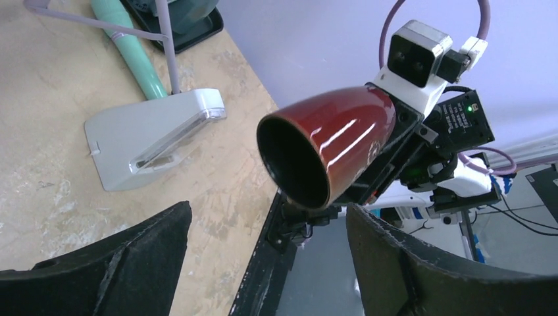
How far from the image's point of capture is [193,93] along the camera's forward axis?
0.988 feet

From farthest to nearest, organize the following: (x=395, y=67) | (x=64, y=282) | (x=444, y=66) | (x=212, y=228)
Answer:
(x=212, y=228)
(x=395, y=67)
(x=444, y=66)
(x=64, y=282)

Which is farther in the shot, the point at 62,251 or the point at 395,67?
the point at 62,251

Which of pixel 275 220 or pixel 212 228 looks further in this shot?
pixel 275 220

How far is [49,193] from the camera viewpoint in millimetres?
332

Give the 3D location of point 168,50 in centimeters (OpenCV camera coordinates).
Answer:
(-16.6, -15.8, 40.4)

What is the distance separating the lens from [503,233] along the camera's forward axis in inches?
99.05

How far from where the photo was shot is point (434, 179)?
32.5 cm

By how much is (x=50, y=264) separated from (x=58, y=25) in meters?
0.462

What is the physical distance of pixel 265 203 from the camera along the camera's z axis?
0.659 m

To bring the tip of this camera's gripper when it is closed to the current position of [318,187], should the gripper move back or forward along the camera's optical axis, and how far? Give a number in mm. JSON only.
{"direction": "forward", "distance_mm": 41}

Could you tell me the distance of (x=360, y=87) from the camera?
7.95 inches

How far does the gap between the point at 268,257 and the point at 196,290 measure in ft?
0.618

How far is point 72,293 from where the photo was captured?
0.205 feet

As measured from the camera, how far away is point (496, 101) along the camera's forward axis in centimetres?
68.0

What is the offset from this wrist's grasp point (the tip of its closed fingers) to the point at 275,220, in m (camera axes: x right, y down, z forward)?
(-0.011, 0.116, 0.508)

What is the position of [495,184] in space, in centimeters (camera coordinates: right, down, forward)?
(35.0, 3.9, 46.2)

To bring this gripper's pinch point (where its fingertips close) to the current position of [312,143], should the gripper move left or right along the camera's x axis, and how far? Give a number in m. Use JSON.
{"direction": "right", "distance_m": 0.023}

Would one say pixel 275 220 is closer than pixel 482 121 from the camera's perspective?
No

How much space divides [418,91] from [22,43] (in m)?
0.463

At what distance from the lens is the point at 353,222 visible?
130mm

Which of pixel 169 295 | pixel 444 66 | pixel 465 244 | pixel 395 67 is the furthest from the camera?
pixel 465 244

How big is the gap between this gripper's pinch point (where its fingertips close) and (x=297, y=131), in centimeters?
6.2

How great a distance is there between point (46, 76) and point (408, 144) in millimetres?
443

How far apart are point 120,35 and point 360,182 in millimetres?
423

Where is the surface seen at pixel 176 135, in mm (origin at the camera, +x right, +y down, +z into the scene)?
(-123, -28, 326)
